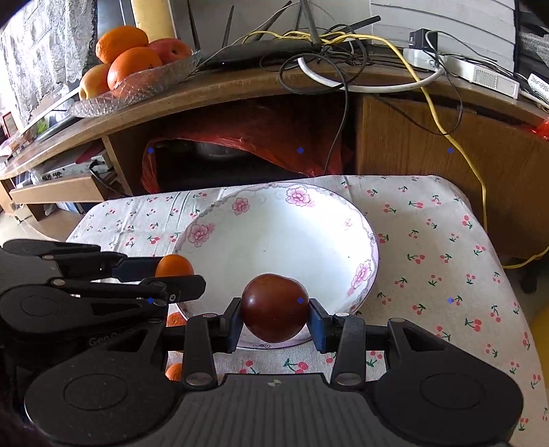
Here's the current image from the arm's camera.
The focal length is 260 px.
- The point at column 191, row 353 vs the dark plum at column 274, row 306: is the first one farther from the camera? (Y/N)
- N
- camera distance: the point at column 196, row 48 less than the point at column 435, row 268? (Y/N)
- N
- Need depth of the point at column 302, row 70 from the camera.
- 24.0 cm
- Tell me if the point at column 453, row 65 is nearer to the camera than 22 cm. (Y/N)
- N
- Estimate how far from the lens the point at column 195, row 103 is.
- 27.7 cm
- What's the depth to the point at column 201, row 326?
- 8.8 cm
